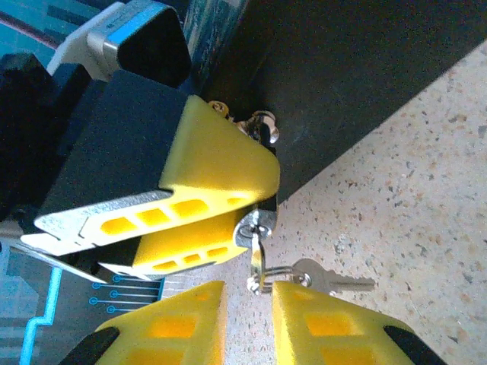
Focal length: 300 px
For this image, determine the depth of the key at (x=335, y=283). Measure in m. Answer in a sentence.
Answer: The depth of the key at (x=335, y=283) is 0.108 meters.
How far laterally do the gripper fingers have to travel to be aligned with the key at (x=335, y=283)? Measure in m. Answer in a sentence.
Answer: Seen from the wrist camera, the key at (x=335, y=283) is offset from the fingertips by 0.031 meters right.
